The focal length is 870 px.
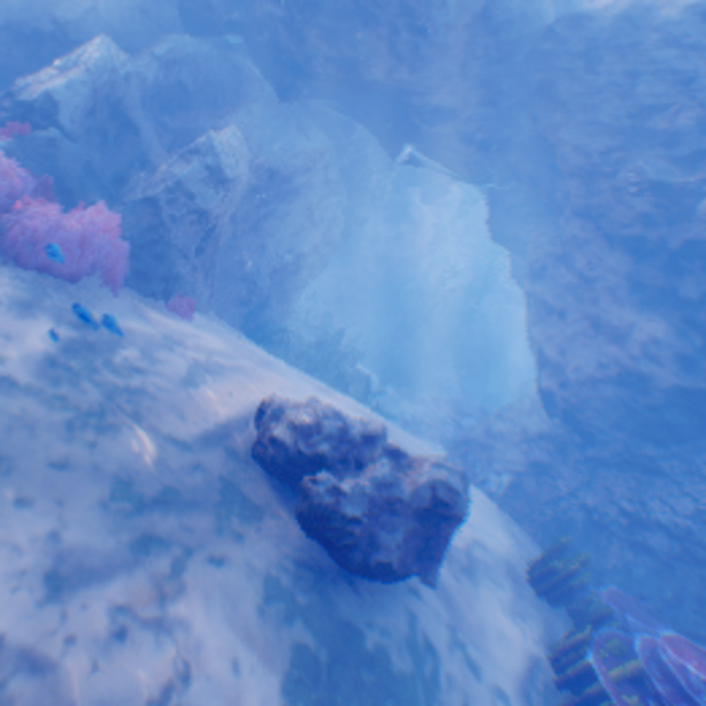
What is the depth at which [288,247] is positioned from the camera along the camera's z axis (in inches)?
583

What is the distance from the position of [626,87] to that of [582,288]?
3.16m

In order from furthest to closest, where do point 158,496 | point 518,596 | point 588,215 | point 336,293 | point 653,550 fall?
point 336,293 → point 588,215 → point 653,550 → point 518,596 → point 158,496

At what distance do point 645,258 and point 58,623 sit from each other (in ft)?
34.2

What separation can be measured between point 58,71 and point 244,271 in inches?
179

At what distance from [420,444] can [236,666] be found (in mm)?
6224

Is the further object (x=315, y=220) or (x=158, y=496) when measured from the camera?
(x=315, y=220)

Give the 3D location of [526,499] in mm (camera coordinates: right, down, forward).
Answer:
(2437, 1980, 14020)

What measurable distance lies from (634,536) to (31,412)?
8512mm

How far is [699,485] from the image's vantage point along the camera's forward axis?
12575 mm

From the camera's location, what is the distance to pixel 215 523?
706 cm

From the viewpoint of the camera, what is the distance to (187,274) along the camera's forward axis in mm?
12093

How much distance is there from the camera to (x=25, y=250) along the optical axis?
9.01 metres

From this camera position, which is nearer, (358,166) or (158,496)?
(158,496)

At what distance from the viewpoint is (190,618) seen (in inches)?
249

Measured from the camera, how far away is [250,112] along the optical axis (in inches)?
536

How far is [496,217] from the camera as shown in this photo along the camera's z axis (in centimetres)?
1757

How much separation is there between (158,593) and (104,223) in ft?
17.1

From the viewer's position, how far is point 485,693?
8.28 m

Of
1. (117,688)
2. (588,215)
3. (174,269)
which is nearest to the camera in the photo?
(117,688)

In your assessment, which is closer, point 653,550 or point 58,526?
point 58,526

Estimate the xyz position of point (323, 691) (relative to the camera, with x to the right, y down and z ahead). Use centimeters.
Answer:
(-27, 226, 666)

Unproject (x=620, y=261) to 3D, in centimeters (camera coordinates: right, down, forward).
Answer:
(395, -152, 1375)
